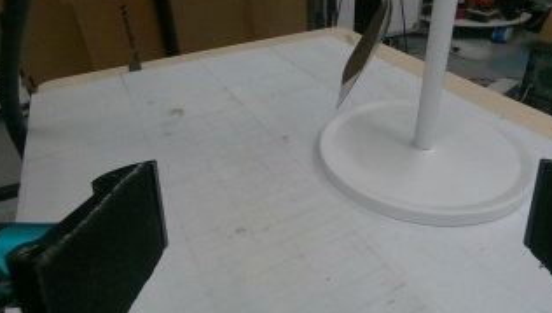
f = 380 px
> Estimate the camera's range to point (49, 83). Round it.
It's roughly 67 cm from the lens.
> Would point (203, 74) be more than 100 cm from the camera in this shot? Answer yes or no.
no
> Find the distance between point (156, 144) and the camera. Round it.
Maybe 44 cm.
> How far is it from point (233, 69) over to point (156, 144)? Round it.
Straight line: 24 cm.
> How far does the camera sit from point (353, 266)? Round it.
27 cm from the camera.
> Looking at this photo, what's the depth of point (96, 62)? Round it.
Somewhere near 151 cm.
